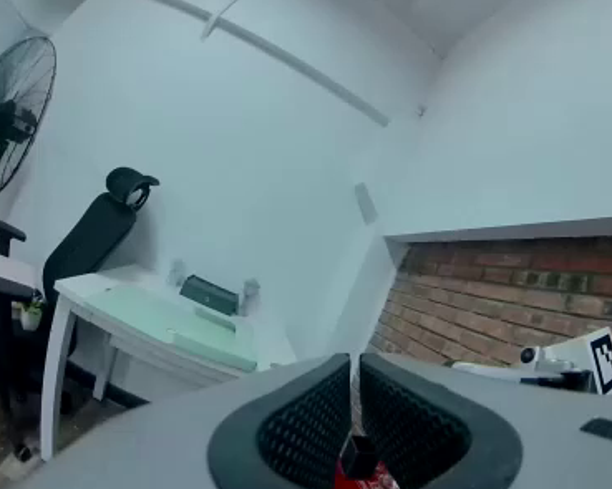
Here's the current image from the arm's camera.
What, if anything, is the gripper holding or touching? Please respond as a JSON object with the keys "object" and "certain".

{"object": "possibly a small black block-like item near the fingers", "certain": false}

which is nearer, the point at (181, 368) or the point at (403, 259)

the point at (181, 368)

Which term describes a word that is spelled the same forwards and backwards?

A palindrome

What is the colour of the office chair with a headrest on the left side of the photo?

The office chair is black.

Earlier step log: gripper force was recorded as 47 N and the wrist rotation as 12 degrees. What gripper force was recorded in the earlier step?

The recorded gripper force was 47 N.

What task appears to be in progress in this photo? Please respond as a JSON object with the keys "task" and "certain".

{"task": "possibly handling a small dark object near the gripper's fingers", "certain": false}

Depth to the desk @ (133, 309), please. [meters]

0.698 m

